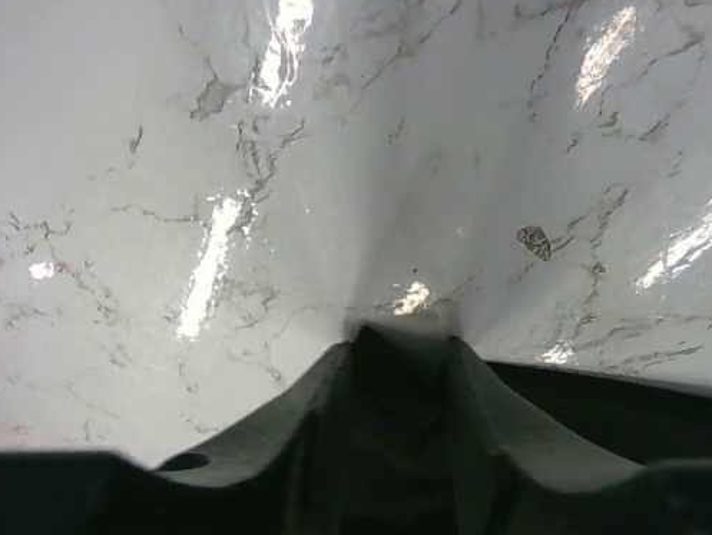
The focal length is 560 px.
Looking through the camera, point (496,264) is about 126 millimetres away.
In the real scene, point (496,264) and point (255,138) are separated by 59 millimetres, point to point.
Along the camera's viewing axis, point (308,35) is 100 millimetres out.
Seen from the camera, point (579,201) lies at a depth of 111 millimetres.
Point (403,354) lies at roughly 153 millimetres from the camera.
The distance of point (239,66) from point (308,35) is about 15 millimetres.
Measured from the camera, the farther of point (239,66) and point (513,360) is point (513,360).
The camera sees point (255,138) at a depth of 116 millimetres.
